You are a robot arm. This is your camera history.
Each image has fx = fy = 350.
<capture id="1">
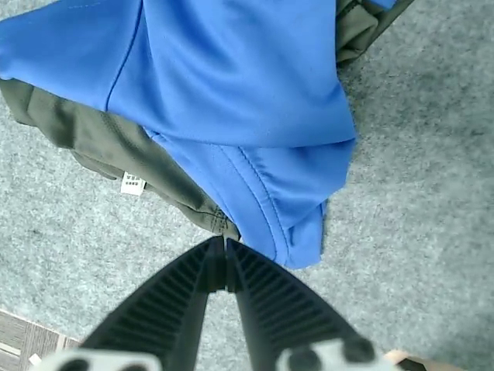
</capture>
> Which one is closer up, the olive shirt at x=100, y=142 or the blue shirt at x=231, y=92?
blue shirt
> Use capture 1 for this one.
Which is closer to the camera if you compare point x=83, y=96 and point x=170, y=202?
point x=83, y=96
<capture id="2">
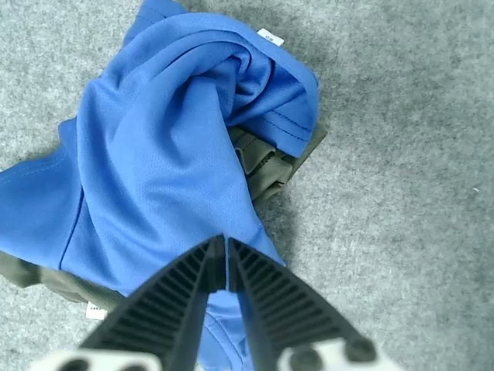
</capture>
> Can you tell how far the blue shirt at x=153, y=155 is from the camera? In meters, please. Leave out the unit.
0.157
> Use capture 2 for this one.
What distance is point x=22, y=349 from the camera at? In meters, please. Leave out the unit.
0.280
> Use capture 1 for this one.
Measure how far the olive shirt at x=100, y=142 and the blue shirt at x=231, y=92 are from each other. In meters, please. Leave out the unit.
0.095
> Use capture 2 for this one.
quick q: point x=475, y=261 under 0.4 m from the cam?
Yes
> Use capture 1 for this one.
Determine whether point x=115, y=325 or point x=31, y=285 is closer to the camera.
point x=115, y=325
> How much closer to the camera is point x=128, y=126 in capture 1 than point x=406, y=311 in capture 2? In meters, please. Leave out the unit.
0.055
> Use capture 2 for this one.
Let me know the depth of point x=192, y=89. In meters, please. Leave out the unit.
0.171
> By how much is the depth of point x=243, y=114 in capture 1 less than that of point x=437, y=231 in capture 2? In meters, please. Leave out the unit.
0.077
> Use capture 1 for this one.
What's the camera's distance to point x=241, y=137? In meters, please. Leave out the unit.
0.163
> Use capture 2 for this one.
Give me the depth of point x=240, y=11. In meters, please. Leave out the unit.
0.228
